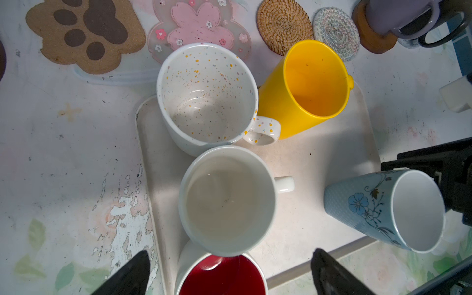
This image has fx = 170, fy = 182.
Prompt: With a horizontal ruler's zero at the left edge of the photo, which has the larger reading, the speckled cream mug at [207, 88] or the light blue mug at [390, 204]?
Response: the light blue mug

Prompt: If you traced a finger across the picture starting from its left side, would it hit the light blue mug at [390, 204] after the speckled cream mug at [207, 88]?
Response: yes

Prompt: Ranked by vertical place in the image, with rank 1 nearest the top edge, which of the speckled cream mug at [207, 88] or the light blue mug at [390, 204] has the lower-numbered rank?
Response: the speckled cream mug

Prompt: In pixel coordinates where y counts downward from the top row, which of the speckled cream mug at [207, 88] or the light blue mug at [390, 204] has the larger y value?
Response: the light blue mug

